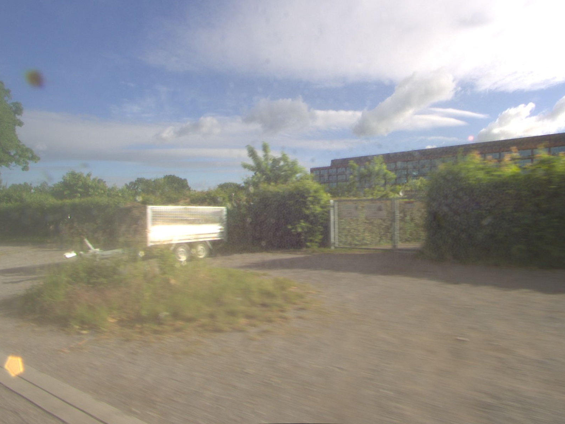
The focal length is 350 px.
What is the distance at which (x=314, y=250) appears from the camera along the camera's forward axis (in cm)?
1031

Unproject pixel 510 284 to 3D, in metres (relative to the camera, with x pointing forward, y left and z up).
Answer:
(5.63, -3.83, -1.16)

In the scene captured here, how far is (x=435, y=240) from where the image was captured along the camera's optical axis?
27.9 feet

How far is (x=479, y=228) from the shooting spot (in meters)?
7.47

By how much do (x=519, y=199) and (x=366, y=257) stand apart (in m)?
3.68

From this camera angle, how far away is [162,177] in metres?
20.2

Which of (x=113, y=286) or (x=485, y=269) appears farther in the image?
(x=485, y=269)

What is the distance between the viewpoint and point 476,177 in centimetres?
773

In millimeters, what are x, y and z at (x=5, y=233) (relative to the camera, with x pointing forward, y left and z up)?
(22159, 17039, -1264)

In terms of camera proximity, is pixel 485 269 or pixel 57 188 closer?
pixel 485 269

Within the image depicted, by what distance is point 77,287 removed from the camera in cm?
543

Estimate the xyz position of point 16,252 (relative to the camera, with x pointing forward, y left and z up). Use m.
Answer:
(13.64, 10.10, -1.46)

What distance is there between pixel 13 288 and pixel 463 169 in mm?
9697

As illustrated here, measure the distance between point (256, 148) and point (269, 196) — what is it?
3.34m

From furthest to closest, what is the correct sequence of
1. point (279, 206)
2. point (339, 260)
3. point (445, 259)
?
point (279, 206), point (339, 260), point (445, 259)

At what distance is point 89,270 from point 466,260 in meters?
7.39

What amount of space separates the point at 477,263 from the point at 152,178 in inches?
672

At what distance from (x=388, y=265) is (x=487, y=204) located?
2.48 m

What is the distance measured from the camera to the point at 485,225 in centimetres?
765

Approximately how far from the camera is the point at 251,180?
57.3 ft

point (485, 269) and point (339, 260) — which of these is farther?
point (339, 260)

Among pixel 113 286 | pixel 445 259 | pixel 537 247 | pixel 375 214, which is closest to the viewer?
pixel 113 286

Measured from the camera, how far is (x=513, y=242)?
705cm
